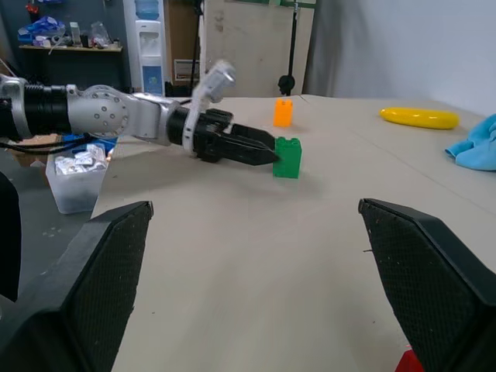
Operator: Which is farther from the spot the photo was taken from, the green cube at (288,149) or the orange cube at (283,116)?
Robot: orange cube
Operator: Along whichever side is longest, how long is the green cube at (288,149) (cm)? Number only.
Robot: 4.4
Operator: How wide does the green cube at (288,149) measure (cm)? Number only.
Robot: 2.5
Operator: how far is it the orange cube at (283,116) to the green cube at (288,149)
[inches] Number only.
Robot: 8.1
